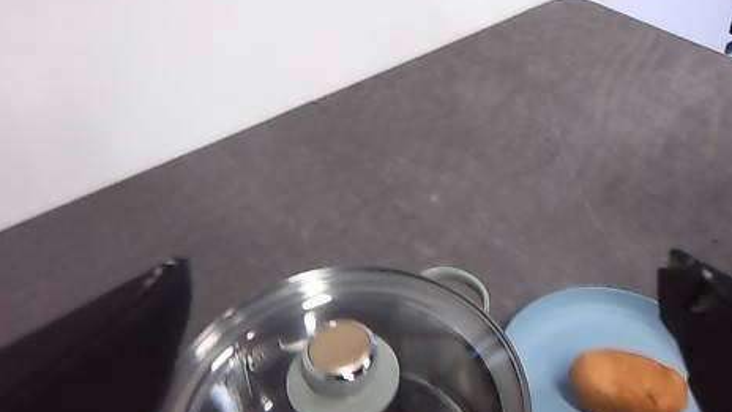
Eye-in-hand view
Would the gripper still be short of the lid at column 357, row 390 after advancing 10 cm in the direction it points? yes
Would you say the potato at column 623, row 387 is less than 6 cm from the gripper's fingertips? yes
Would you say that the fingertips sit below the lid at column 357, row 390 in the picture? No.
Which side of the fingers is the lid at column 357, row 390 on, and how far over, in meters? I'd say 0.042 m to the left.
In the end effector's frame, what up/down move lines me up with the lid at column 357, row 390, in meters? Go 0.219 m down.
